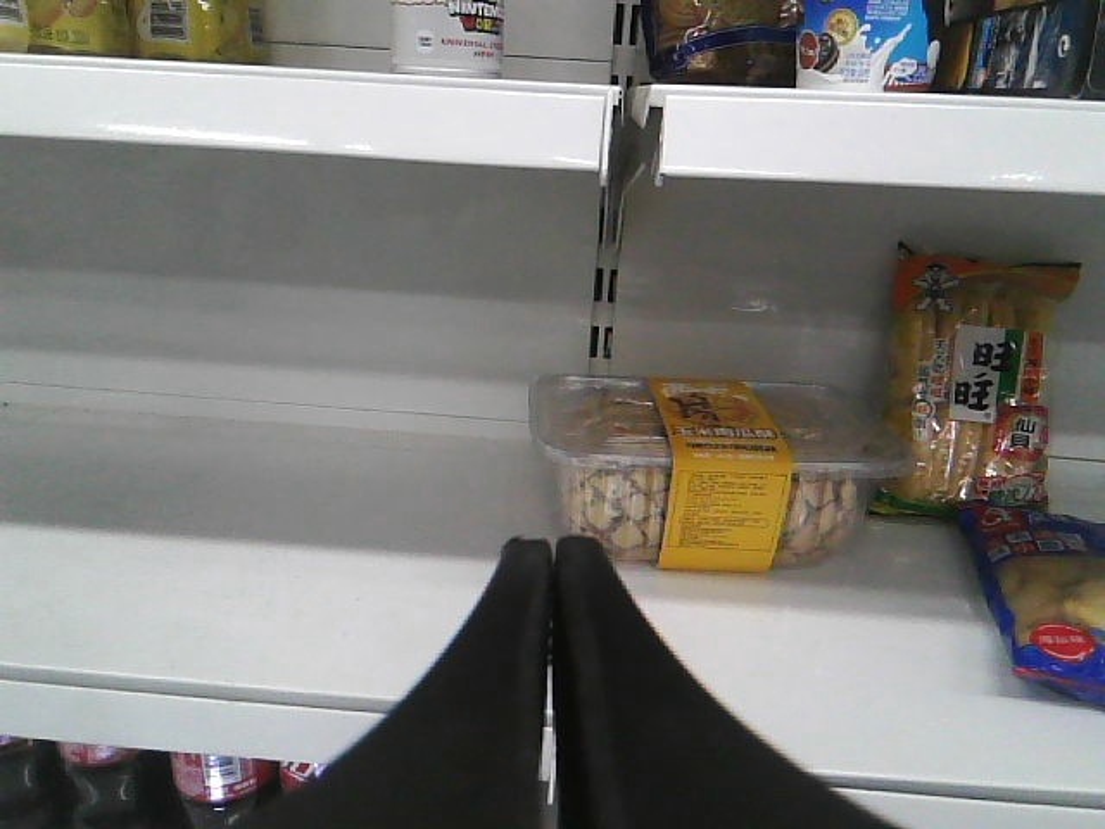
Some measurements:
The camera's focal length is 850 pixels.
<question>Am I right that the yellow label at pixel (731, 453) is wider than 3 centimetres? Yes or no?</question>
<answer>Yes.</answer>
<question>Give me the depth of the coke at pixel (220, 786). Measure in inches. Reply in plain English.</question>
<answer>In this image, the depth of the coke at pixel (220, 786) is roughly 24.2 inches.</answer>
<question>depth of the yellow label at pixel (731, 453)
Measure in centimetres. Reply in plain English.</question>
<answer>The yellow label at pixel (731, 453) has a depth from the camera of 51.1 centimetres.</answer>
